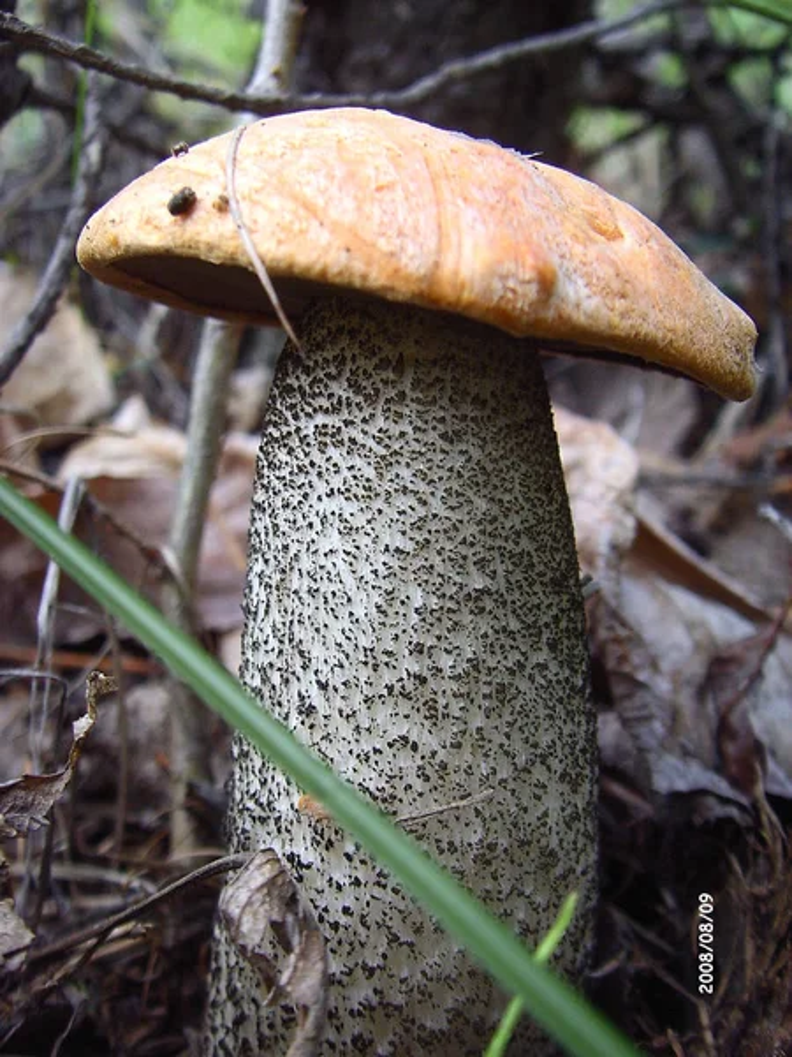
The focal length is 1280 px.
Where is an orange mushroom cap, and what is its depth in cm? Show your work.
Location: (416, 242)
Endpoints: (120, 194), (754, 326)
Size in the image = √((754 - 120)² + (326 - 194)²) = 648 px
Real size ≈ 9.3 cm
Depth = focal length × real size / size in the image = 1280 × 9.3 / 648 = 18.4 cm
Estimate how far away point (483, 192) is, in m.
0.184
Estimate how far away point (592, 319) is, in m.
0.184
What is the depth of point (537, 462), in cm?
21.3
